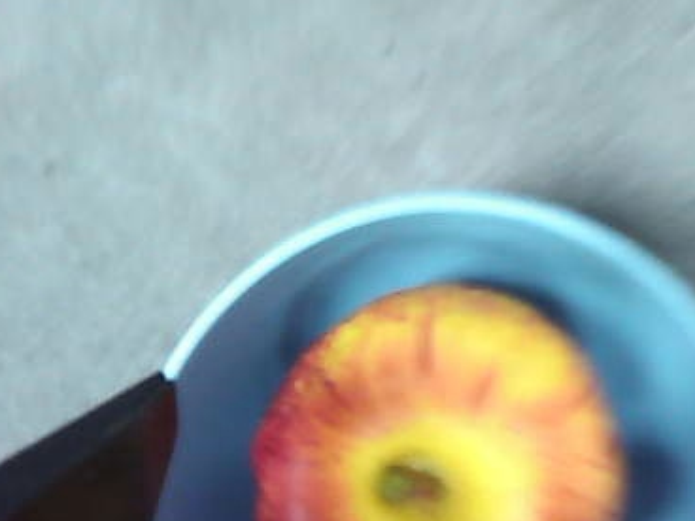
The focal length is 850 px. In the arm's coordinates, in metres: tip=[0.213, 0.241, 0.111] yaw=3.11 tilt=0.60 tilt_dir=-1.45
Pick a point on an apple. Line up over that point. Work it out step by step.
Apple: at (437, 455)
Where the gripper would land: (465, 396)
Error right in the picture ~ -0.005 m
Error up in the picture ~ -0.010 m
Picture right, in the arm's axes = (cos(yaw), sin(yaw)) = (cos(3.11), sin(3.11)) = (-1.000, 0.032)
Picture up, in the arm's axes = (-sin(yaw), cos(yaw)) = (-0.032, -1.000)
Move = error right * picture right + error up * picture up = -0.005 * (-1.000, 0.032) + (-0.010) * (-0.032, -1.000) = (0.005, 0.010) m
Goal = tip + move = (0.213, 0.241) + (0.005, 0.010) = (0.218, 0.251) m
Distance to move = sqrt(0.005**2 + 0.010**2) = 0.011 m
Lined up before moving (within 0.02 m)? 0.011 < 0.02, so yes
